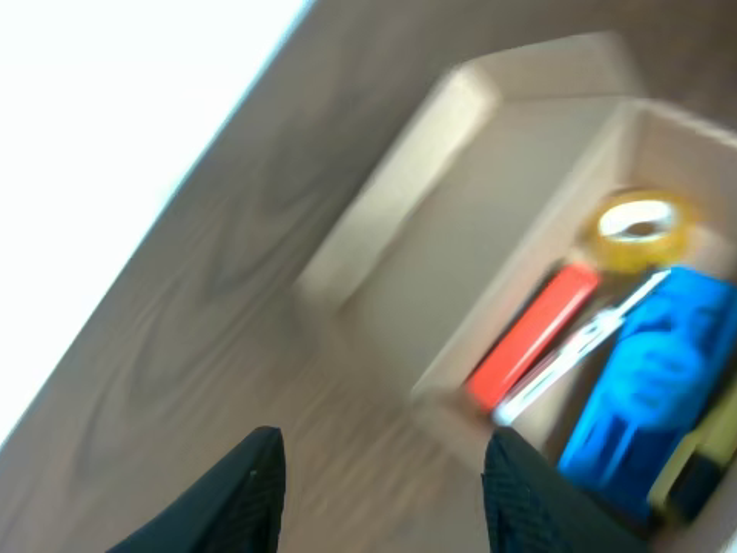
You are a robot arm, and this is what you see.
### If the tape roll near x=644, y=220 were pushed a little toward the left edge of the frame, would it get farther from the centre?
No.

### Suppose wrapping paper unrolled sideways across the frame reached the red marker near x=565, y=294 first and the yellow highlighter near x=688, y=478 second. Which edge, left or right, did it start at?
Left.

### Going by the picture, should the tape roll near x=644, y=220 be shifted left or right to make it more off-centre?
Right.

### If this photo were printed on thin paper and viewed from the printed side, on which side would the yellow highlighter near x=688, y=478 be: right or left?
Right.

